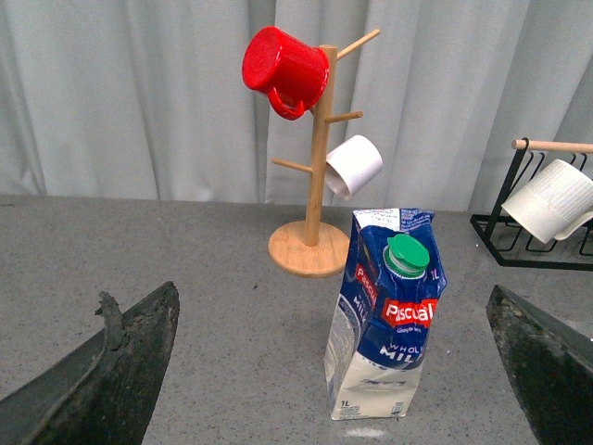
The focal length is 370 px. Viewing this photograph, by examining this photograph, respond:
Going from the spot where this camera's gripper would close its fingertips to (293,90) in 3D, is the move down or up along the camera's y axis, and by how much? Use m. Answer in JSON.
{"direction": "up", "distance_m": 0.165}

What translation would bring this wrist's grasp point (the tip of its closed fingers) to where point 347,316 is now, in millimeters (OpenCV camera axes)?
(38, 64, 244)

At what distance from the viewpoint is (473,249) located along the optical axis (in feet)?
2.01

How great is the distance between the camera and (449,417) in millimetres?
367

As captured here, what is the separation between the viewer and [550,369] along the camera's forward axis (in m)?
0.08

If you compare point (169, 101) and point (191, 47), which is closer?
point (191, 47)

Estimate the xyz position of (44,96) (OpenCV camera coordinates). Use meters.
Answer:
(-0.397, -0.208, 0.580)

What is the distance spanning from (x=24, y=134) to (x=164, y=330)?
2.323 ft

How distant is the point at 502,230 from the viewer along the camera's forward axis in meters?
0.66

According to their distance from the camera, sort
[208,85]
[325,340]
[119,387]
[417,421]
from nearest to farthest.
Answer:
[119,387], [417,421], [325,340], [208,85]

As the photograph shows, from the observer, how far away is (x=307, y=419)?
35.7 cm

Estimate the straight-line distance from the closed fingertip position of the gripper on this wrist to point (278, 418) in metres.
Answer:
0.30

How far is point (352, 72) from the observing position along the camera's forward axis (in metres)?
0.57

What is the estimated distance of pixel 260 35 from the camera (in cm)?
38.8

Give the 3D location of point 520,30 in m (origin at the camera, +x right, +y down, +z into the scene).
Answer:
(0.335, -0.296, 0.547)

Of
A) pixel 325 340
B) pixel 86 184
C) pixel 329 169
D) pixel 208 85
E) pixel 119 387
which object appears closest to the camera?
pixel 119 387

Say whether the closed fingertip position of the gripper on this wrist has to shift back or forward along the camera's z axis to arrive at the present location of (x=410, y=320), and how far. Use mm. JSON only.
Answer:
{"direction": "forward", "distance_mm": 161}

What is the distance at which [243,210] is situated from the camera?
671mm

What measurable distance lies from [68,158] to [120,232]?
0.585 feet

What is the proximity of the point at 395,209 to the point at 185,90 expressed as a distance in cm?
43.9

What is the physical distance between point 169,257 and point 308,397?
0.30 metres

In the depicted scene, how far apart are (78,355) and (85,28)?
0.62 metres

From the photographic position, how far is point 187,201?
688 millimetres

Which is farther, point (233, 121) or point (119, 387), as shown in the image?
point (233, 121)

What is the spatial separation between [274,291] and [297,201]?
240 millimetres

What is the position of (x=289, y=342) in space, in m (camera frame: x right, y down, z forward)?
(-0.007, 0.133, 0.433)
